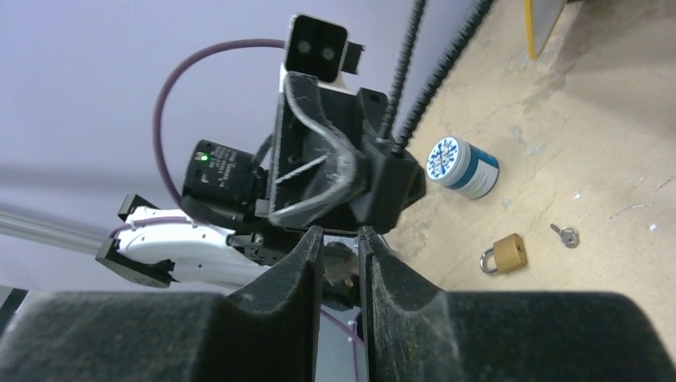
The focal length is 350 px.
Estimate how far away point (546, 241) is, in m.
0.357
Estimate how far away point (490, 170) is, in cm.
43.8
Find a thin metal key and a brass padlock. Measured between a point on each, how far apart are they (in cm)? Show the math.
Thin metal key: at (569, 235), depth ≈ 33.5 cm
Brass padlock: at (508, 251), depth ≈ 37.9 cm
Gap in the image plane ≈ 4.6 cm
Depth gap = 37.9 - 33.5 = 4.4 cm
Straight-line distance = sqrt(gap in the image plane^2 + depth gap^2) = sqrt(4.6^2 + 4.4^2) = 6.4 cm
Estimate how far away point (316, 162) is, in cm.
18.1
